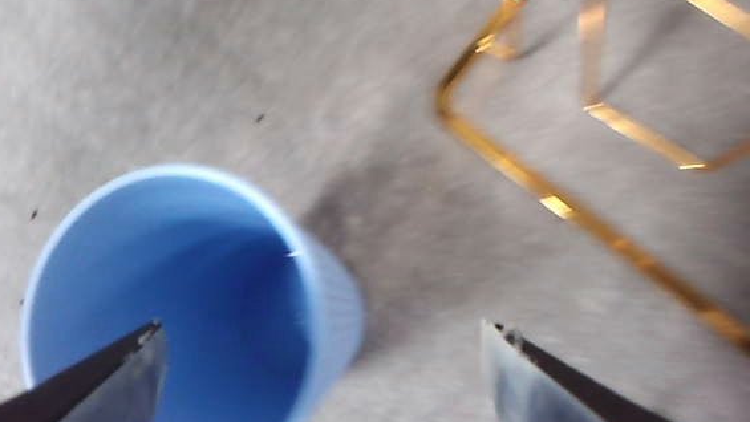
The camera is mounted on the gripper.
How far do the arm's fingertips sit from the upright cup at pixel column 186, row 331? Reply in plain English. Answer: From the fingertips, the distance to the upright cup at pixel column 186, row 331 comes to 106 mm.
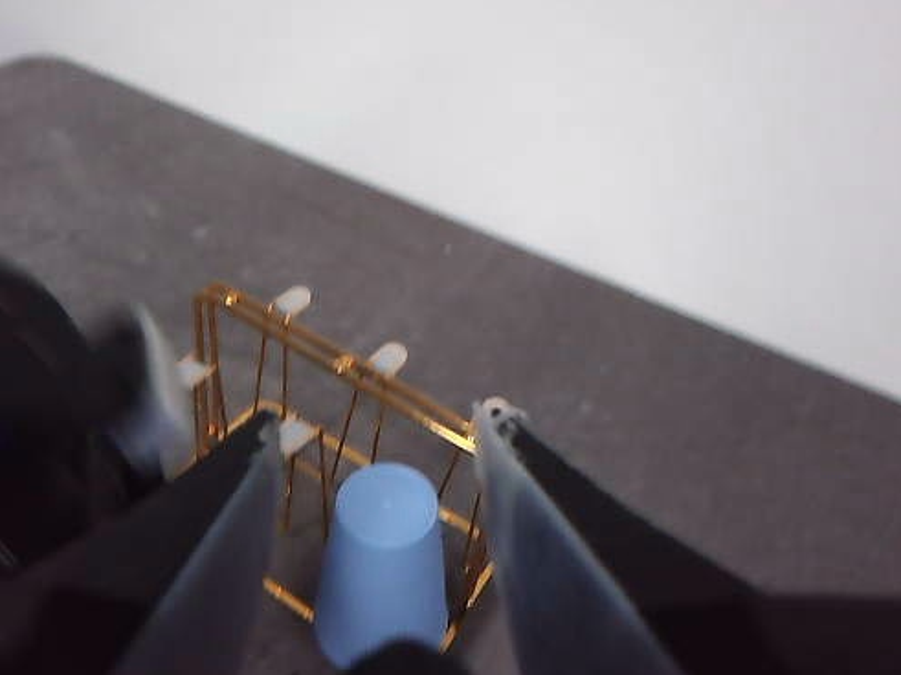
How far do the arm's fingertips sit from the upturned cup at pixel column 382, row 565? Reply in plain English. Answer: From the fingertips, the distance to the upturned cup at pixel column 382, row 565 comes to 334 mm.
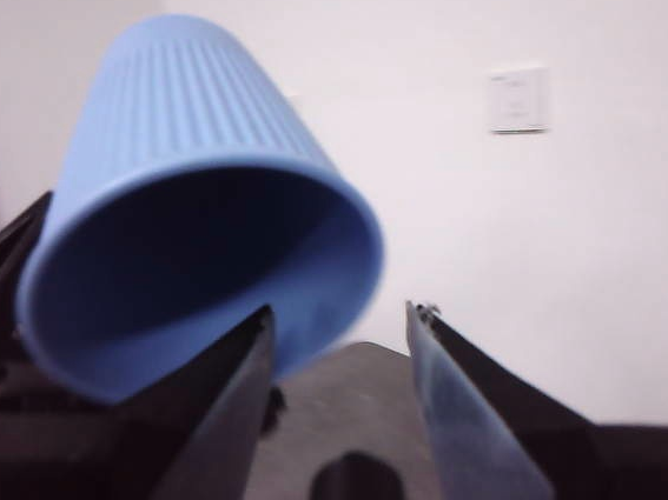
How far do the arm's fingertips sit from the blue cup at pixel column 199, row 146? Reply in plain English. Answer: From the fingertips, the distance to the blue cup at pixel column 199, row 146 comes to 57 mm.
